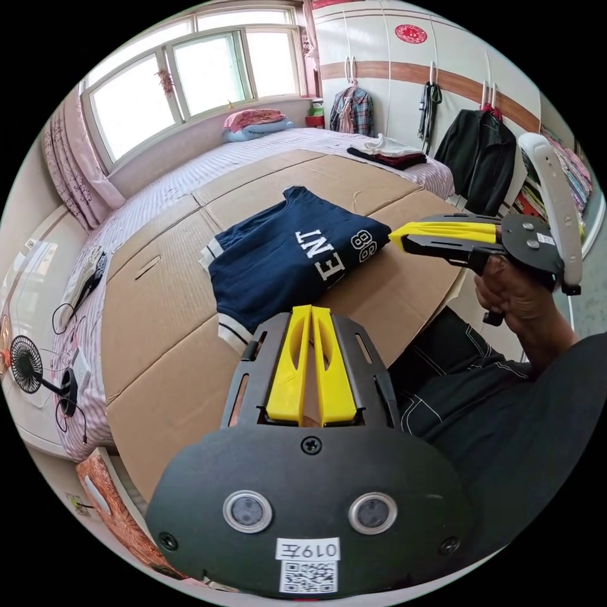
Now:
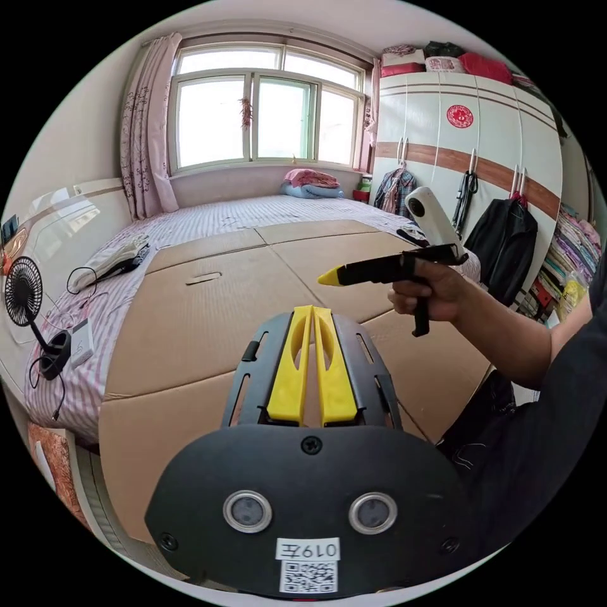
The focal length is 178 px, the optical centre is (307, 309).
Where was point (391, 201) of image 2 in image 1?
[346, 121]
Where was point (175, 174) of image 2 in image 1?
[112, 170]
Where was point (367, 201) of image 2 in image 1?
[322, 125]
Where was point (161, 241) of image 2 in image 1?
[115, 243]
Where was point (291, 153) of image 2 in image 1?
[225, 100]
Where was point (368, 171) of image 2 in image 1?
[317, 95]
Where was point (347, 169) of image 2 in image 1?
[294, 98]
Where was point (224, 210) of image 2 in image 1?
[167, 183]
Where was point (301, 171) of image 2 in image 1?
[239, 114]
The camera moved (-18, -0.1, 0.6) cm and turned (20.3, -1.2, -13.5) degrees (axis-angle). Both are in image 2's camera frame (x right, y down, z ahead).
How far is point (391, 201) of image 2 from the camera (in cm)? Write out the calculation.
Match in image 1: (346, 121)
Lens distortion: too large to triangulate
Depth: about 197.4 cm
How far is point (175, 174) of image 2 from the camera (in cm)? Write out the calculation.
Match in image 1: (112, 170)
Lens distortion: too large to triangulate
Depth: about 148.5 cm
